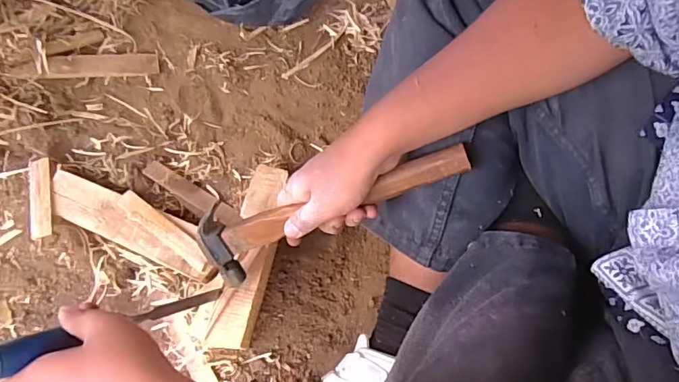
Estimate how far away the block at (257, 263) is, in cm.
55.0
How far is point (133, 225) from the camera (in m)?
0.552
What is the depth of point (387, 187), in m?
0.435
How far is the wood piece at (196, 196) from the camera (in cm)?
59.1
